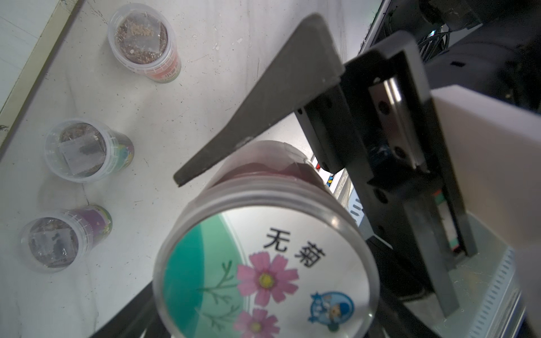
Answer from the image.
<question>I'd like the distance from the camera to the seed container at pixel [264, 262]. Give it in cm.</question>
<answer>Roughly 6.6cm</answer>
<question>I'd like the distance from the camera to the point at [76, 191]. Give it in cm.</question>
<answer>Roughly 27.0cm</answer>
<question>I'd like the distance from the camera to the point at [380, 311]. Give it in cm.</question>
<answer>Roughly 7.0cm</answer>
<question>I'd like the distance from the camera to the point at [312, 74]. Give it in cm.</question>
<answer>Roughly 6.4cm</answer>
<question>I'd like the distance from the camera to the point at [110, 275]. Give it in cm.</question>
<answer>Roughly 28.3cm</answer>
<question>I'd like the distance from the camera to the point at [50, 278]. Give it in cm.</question>
<answer>Roughly 27.1cm</answer>
<question>dist the seed container at pixel [264, 262] to the point at [380, 311], in cm?</question>
<answer>Roughly 4.7cm</answer>
<question>Distance, the point at [355, 159] to the point at [76, 191], in cm?</question>
<answer>Roughly 36.1cm</answer>
